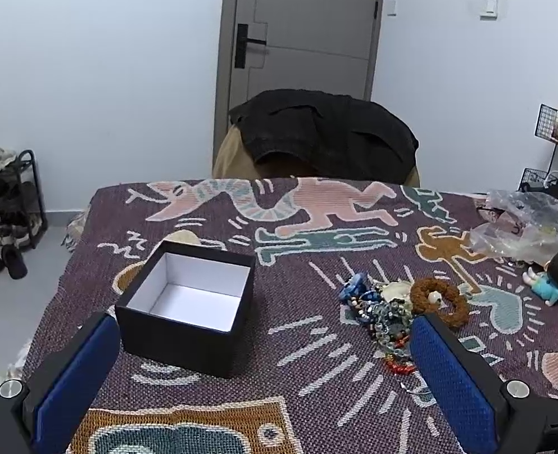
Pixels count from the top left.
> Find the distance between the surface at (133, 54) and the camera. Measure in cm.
About 145.8 cm
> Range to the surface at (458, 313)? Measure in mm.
About 367 mm
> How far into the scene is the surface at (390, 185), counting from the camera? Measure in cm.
About 67.9 cm
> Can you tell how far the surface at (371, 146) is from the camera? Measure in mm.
About 825 mm
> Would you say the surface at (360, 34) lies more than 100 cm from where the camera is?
Yes
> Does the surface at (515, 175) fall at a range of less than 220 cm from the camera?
Yes
